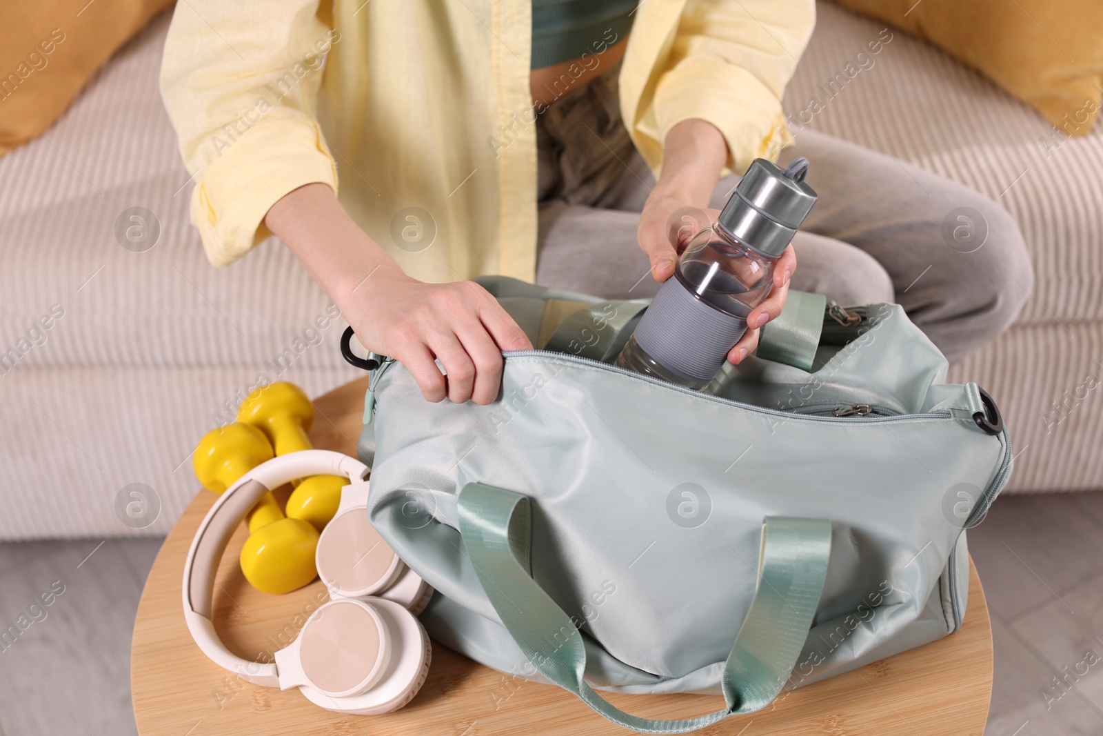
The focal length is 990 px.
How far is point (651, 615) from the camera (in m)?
0.64
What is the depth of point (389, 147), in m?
0.94
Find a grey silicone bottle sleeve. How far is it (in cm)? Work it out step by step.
Location: (685, 338)
Opposite edges: (645, 311), (726, 354)
Apparent size = sqrt((726 - 645)**2 + (354 - 311)**2) = 92 px
True size ~ 5.8 cm
Depth = focal length * true size / apparent size = 990 * 5.8 / 92 = 62.4 cm
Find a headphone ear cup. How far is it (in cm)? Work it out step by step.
Location: (395, 671)
Opposite edges: (352, 713), (420, 623)
Apparent size = sqrt((420 - 352)**2 + (713 - 623)**2) = 113 px
True size ~ 7.5 cm
Depth = focal length * true size / apparent size = 990 * 7.5 / 113 = 65.7 cm
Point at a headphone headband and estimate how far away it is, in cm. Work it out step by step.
Location: (225, 530)
Opposite edges: (196, 642), (294, 452)
Apparent size = sqrt((294 - 196)**2 + (642 - 452)**2) = 214 px
True size ~ 16.3 cm
Depth = focal length * true size / apparent size = 990 * 16.3 / 214 = 75.4 cm
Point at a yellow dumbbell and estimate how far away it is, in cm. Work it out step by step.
Location: (267, 522)
Opposite edges: (216, 430), (296, 588)
Apparent size = sqrt((296 - 216)**2 + (588 - 430)**2) = 177 px
True size ~ 13.4 cm
Depth = focal length * true size / apparent size = 990 * 13.4 / 177 = 74.9 cm
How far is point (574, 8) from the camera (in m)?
0.93
